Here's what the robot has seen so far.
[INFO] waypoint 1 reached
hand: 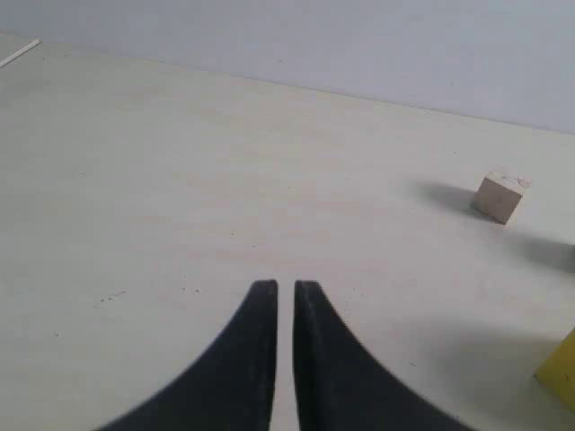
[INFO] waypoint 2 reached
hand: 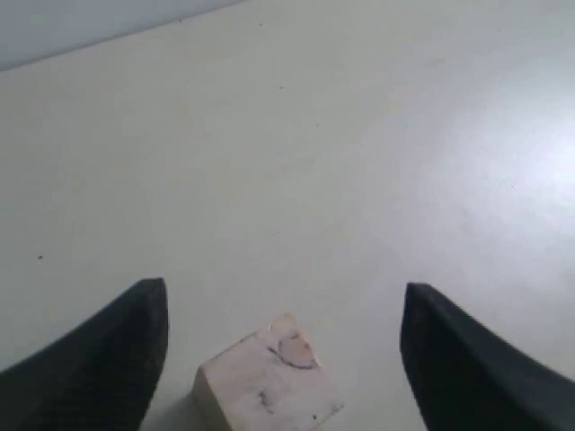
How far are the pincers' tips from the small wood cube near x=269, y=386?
4.3 centimeters.
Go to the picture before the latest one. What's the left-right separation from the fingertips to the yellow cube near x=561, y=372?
Right 18.2 centimeters.
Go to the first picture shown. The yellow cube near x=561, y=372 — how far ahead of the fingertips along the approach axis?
13.6 centimeters.
